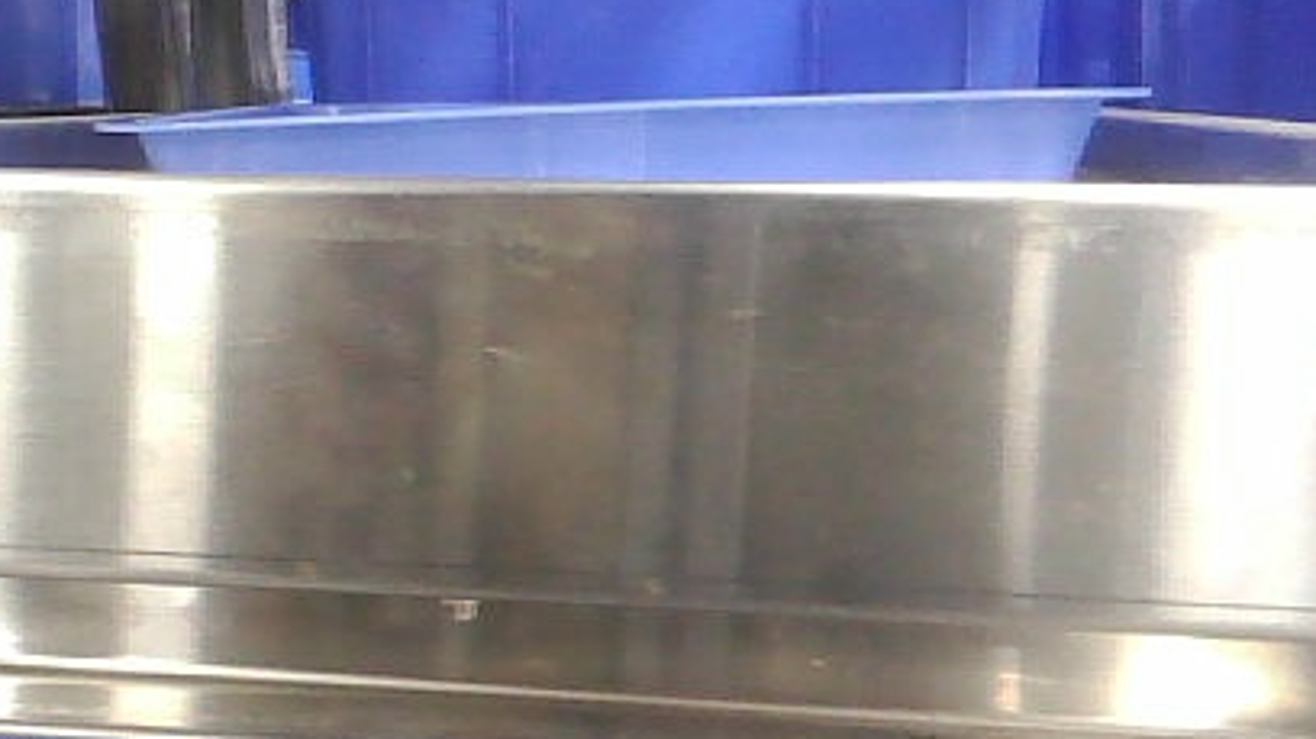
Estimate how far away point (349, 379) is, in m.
0.260
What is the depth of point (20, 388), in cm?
26.7
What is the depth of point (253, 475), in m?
0.267
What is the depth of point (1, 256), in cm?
26.2
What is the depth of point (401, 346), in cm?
25.7
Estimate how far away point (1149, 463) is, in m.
0.245
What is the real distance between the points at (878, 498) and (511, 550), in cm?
6.0
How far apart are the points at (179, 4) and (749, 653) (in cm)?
83.7
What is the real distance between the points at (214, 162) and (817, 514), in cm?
31.3
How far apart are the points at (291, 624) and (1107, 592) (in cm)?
14.6
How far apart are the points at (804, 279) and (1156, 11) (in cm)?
69.7
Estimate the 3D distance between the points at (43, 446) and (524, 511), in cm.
8.2
